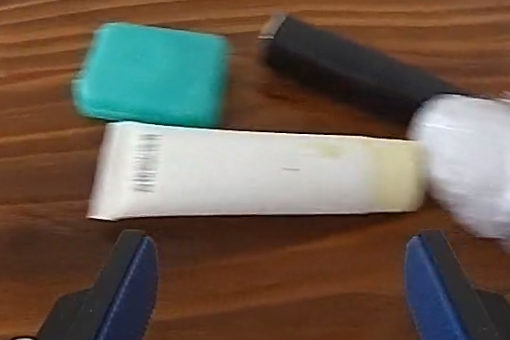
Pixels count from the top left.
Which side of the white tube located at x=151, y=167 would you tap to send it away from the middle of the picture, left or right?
right
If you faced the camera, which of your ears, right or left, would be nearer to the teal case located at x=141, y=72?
right
